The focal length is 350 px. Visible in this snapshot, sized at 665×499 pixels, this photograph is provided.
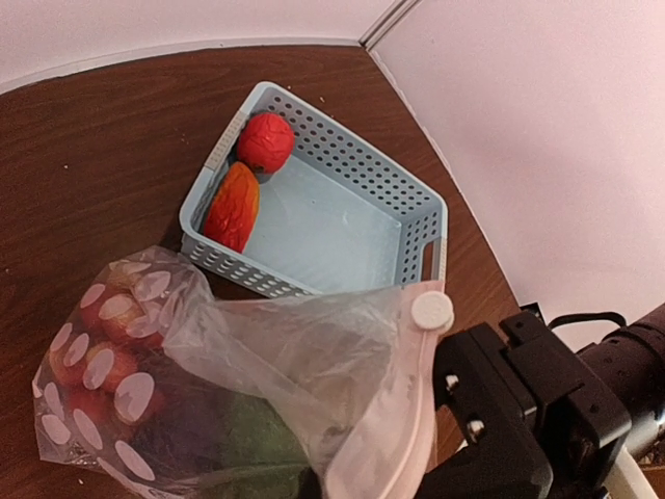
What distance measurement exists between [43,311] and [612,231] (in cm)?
83.1

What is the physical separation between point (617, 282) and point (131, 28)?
91.0 cm

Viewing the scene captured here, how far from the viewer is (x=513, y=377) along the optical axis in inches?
3.74

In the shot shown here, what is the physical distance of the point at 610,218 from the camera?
51.4cm

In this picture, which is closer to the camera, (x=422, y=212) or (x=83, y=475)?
(x=83, y=475)

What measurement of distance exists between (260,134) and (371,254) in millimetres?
213

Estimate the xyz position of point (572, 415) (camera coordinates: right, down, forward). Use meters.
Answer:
(0.066, 0.045, 0.079)

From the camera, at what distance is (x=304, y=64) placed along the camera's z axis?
1.737ft

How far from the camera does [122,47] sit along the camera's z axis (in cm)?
34.8

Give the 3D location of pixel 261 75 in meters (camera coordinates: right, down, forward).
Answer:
(-0.121, -0.277, 0.466)

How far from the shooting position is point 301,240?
0.412m

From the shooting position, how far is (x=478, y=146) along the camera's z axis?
64.2 cm

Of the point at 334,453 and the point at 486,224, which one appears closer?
the point at 334,453

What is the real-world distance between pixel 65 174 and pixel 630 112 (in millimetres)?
803

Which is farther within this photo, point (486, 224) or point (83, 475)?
point (486, 224)

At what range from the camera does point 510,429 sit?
7.9 cm

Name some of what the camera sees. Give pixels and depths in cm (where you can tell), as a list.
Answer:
- light blue slotted basket [416,187]: 45.4 cm
- round red tomato [266,140]: 35.5 cm
- pale zipper [399,416]

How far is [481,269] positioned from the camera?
0.623 metres
